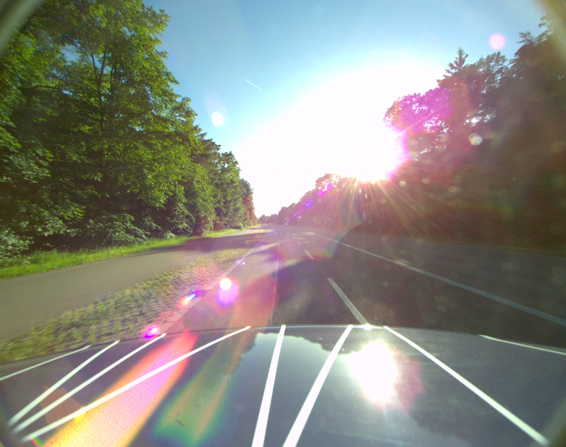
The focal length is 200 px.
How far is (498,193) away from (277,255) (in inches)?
616

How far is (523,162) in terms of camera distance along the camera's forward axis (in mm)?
11927

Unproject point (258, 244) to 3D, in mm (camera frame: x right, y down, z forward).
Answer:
(-2059, 1530, 15886)

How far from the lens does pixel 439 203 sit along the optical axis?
17.7m

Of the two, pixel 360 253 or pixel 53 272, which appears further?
pixel 360 253

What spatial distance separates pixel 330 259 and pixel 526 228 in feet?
45.9

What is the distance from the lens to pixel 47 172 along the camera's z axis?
736cm

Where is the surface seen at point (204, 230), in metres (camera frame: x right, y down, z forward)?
(-8.50, 0.50, 21.29)

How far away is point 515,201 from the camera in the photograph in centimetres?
1232

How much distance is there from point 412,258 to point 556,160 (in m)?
11.7

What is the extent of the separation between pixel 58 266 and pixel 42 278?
138 cm

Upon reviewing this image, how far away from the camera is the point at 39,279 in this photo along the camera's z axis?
6.12 m

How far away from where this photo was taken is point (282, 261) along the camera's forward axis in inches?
335

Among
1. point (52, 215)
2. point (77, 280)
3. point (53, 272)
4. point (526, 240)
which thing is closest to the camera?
point (77, 280)

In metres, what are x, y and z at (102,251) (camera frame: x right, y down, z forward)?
(-9.66, 1.37, 10.57)

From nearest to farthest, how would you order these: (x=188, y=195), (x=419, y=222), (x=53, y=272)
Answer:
(x=53, y=272) < (x=188, y=195) < (x=419, y=222)

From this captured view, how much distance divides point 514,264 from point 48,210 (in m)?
17.9

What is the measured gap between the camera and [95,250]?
1060 cm

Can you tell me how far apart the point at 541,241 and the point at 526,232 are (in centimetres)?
84

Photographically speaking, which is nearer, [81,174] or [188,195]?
[81,174]

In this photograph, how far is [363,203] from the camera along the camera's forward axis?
3700 centimetres

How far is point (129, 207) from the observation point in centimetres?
1400
